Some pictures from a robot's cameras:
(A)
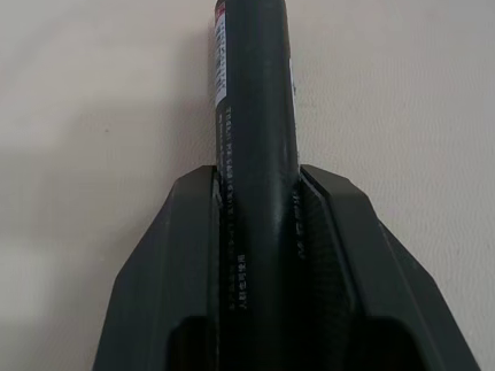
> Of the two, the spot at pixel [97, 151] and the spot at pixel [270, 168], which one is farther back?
spot at pixel [97, 151]
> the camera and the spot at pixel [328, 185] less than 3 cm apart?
No
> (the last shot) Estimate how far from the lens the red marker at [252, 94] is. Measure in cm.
9.5
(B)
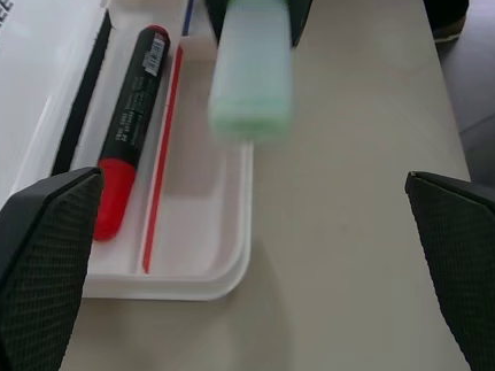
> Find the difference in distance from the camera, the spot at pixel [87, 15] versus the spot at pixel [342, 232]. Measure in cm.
6.7
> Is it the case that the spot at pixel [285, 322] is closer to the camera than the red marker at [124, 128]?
Yes
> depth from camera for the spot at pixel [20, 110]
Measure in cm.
19.7
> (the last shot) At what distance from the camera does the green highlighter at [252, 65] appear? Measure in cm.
15.3
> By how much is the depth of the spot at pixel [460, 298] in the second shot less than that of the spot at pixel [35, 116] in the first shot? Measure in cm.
2.9
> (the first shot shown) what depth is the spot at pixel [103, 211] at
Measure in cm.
10.2
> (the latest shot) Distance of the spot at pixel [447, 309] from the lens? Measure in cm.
8.9
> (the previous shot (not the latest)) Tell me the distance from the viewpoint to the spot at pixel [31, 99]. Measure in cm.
11.5
